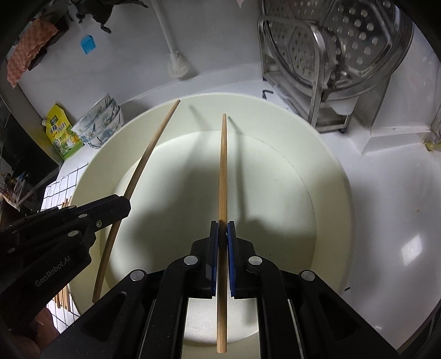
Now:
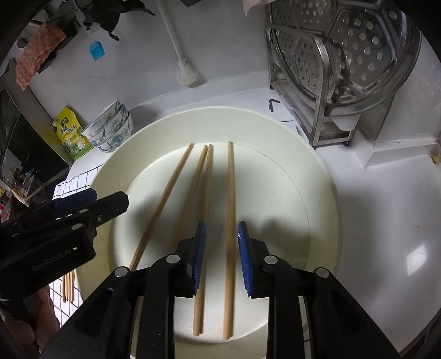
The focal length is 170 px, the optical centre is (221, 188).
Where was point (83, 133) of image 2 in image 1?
[72, 129]
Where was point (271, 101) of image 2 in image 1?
[264, 91]
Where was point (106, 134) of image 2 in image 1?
[96, 129]
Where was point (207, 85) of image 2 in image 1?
[199, 78]
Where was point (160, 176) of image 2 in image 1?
[153, 167]
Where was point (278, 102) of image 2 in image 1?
[271, 93]
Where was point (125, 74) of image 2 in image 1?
[115, 68]
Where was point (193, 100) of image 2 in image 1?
[185, 93]
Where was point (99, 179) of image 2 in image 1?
[89, 172]
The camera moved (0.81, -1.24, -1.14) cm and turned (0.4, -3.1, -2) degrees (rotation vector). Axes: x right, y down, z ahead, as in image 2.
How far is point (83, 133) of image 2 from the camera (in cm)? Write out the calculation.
Same point in image 1: (72, 129)
Lens distortion: too large to triangulate
Depth: about 25.7 cm
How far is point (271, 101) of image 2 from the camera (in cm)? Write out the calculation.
Same point in image 1: (264, 91)
Lens distortion: too large to triangulate
Depth: about 31.3 cm
